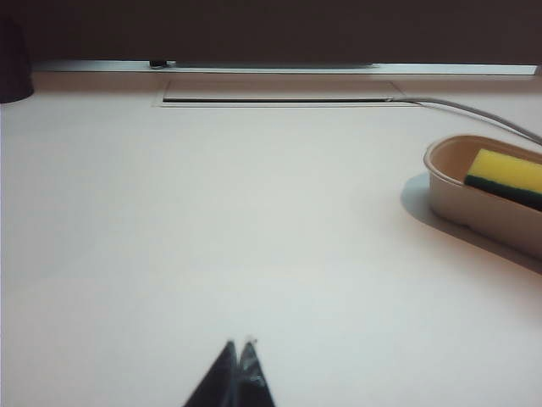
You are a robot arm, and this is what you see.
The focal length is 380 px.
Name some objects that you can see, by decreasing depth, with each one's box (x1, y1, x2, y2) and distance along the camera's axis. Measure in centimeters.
- black cylindrical object: [0, 16, 34, 103], 54.6 cm
- gray cable: [389, 98, 542, 145], 51.8 cm
- beige oval container: [424, 136, 542, 259], 38.3 cm
- yellow green sponge: [464, 149, 542, 211], 29.9 cm

